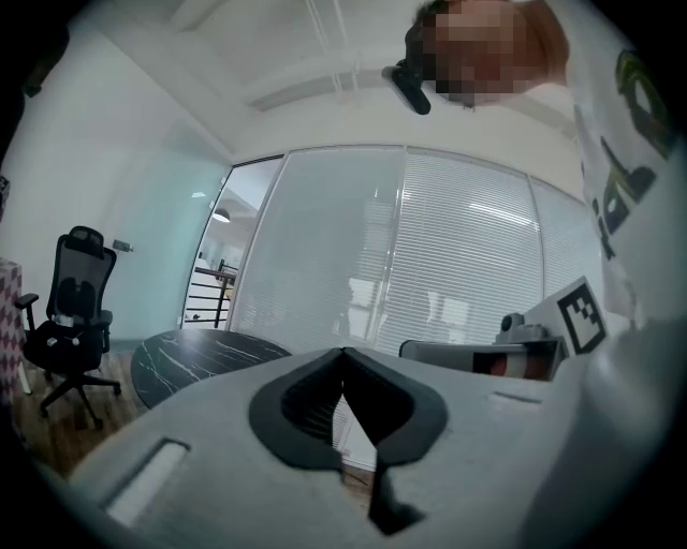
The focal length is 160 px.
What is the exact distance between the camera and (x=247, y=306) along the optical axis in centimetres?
115.1

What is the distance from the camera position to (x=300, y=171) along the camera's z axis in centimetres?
129.5

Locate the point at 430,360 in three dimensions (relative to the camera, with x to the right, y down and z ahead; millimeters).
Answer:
(69, 71, 111)

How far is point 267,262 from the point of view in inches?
46.46

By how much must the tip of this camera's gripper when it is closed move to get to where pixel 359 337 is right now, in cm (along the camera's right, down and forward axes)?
(8.1, 33.7, 82.1)

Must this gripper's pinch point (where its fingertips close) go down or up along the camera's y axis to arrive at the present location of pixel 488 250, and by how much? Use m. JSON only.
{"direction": "up", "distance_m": 0.197}

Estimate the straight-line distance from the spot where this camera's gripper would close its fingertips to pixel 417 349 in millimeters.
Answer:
57

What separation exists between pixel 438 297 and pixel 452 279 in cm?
14.4

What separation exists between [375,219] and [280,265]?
749 millimetres

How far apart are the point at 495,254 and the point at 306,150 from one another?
5.897 feet

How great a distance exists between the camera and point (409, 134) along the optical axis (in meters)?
1.013

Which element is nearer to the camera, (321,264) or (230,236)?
(321,264)

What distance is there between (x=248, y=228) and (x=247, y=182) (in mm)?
915

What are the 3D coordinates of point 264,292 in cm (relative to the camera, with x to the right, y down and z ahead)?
(-59.6, 14.9, 113.8)

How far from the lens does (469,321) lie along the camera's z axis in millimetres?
805

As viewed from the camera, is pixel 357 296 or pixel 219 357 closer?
pixel 219 357

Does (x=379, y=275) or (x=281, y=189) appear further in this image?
(x=281, y=189)

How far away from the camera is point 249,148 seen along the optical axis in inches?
60.81

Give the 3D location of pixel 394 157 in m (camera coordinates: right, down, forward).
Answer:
(0.403, -0.928, 1.111)

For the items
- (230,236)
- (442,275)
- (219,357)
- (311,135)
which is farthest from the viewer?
(230,236)

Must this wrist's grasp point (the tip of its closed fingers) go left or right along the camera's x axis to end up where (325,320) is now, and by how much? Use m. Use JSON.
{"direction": "left", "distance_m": 0.125}

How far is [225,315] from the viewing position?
2365 mm

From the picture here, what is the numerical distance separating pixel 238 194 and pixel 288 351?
2335mm

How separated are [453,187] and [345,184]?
0.810 m

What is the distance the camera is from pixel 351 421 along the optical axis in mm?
822

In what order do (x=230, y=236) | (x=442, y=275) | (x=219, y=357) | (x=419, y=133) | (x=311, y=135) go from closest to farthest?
(x=219, y=357)
(x=442, y=275)
(x=419, y=133)
(x=311, y=135)
(x=230, y=236)

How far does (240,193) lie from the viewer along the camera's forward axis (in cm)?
203.7
